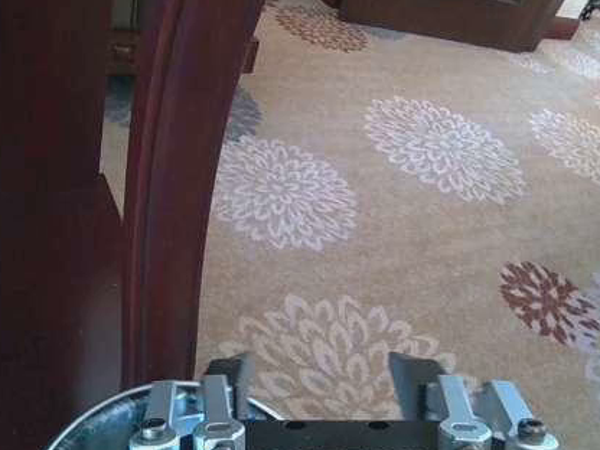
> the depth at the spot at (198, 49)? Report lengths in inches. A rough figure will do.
15 in.
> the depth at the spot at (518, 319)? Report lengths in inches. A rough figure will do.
40 in.
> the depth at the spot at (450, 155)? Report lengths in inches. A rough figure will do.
55 in.
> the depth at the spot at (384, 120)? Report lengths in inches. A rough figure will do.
57 in.
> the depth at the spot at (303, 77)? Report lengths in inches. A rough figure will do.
59 in.
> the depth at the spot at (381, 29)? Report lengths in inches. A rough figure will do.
76 in.
